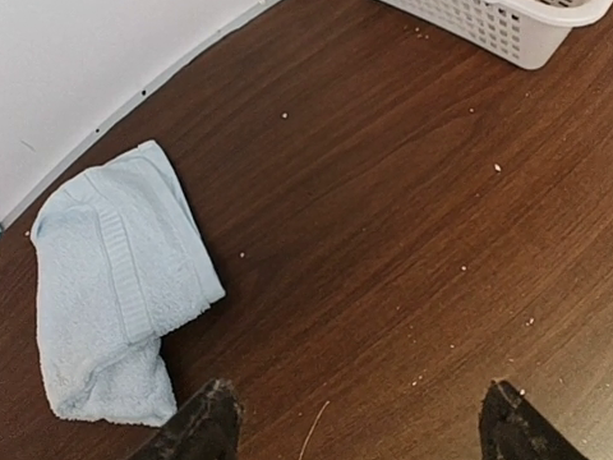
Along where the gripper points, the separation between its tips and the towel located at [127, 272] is 17.0 centimetres.
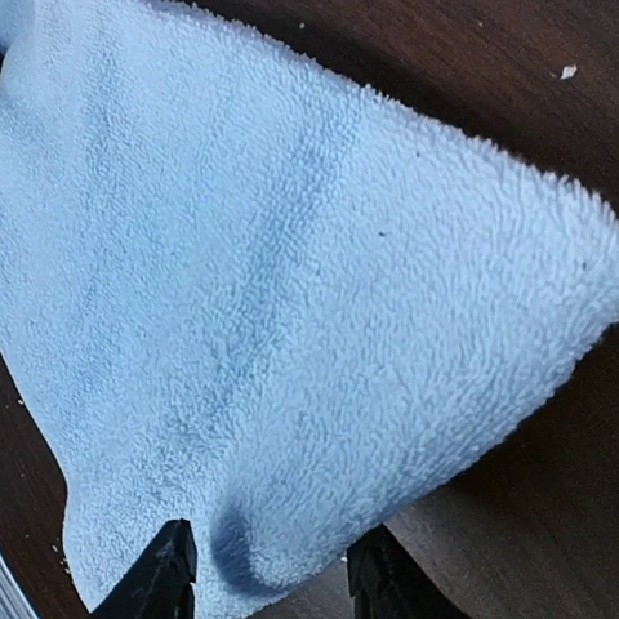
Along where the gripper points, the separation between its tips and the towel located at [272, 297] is 2.8 centimetres.
